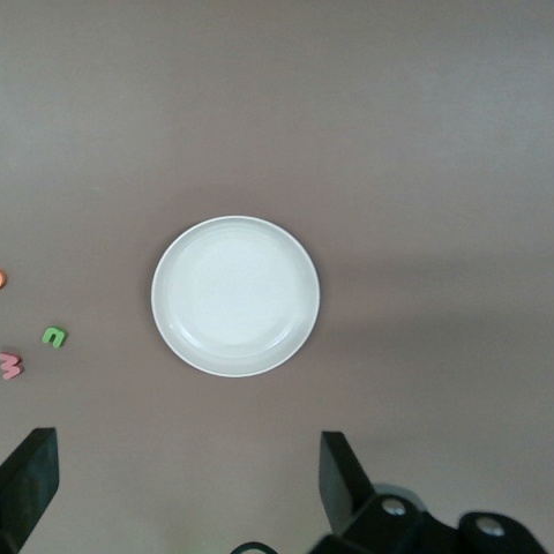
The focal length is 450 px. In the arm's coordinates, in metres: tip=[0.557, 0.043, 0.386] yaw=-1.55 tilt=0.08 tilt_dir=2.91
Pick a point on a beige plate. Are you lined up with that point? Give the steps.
Beige plate: at (236, 297)
Where the gripper would land: (216, 265)
Error right in the image ~ 0.023 m
Error up in the image ~ -0.040 m
Image right, in the arm's axes = (cos(yaw), sin(yaw)) = (cos(-1.55), sin(-1.55)) = (0.021, -1.000)
Image up, in the arm's axes = (-sin(yaw), cos(yaw)) = (1.000, 0.021)
Move = error right * image right + error up * image up = 0.023 * (0.021, -1.000) + (-0.040) * (1.000, 0.021) = (-0.040, -0.024) m
New position = tip + move = (0.557, 0.043) + (-0.040, -0.024) = (0.517, 0.019) m
Distance to move = sqrt((-0.040)**2 + (-0.024)**2) = 0.047 m
Lined up (within 0.02 m)? 0.047 >= 0.02, so no
